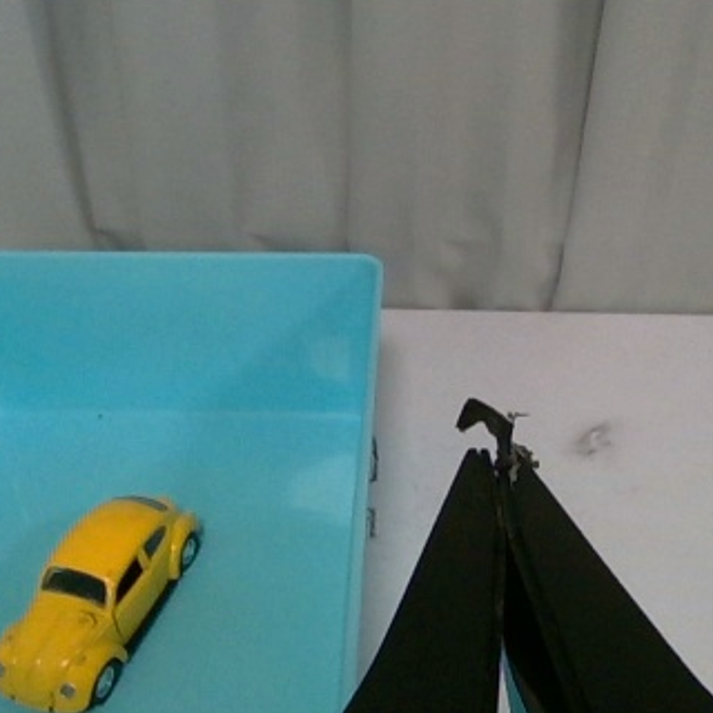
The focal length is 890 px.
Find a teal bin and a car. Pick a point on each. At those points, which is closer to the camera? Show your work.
Teal bin: pixel (23, 388), depth ≈ 50.2 cm
Car: pixel (56, 660), depth ≈ 33.5 cm
Compare the depths: 33.5 < 50.2
Closer to the camera: car
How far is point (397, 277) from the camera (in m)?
0.584
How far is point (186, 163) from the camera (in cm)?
52.6
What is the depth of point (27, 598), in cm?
39.6
